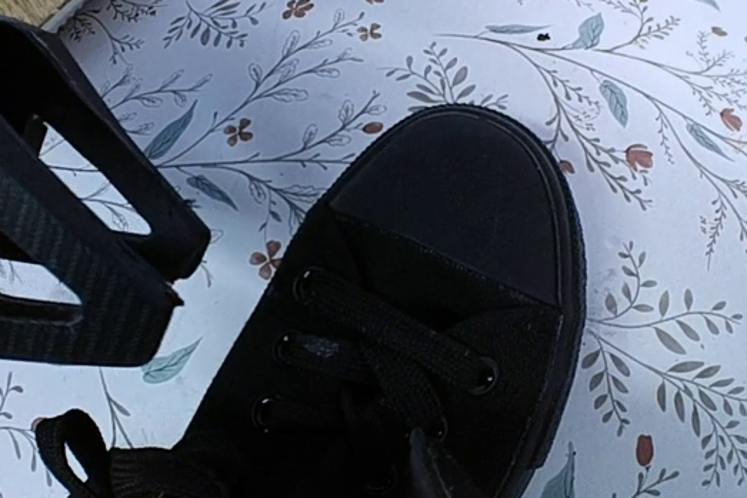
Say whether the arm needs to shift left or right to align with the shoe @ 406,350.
right
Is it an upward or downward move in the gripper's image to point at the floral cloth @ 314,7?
up
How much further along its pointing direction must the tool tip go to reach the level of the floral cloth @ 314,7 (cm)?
19.0
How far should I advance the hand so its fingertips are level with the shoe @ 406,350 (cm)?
1.7
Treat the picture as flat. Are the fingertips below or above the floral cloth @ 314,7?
below
